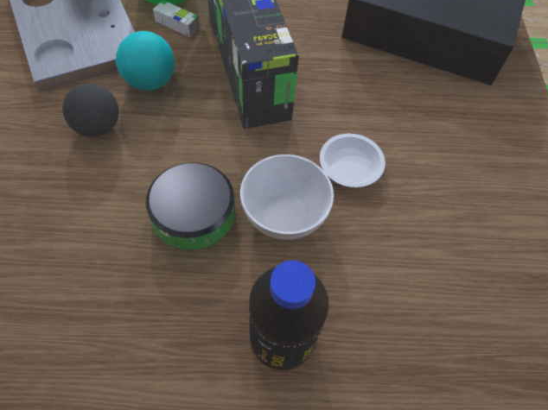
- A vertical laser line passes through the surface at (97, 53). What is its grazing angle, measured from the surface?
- 90°
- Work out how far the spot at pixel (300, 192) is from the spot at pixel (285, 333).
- 0.198 meters
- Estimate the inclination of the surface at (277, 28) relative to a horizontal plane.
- 0°
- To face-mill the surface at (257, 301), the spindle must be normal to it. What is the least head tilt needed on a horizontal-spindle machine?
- 32°
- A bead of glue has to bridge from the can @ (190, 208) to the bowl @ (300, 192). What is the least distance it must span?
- 0.008 meters
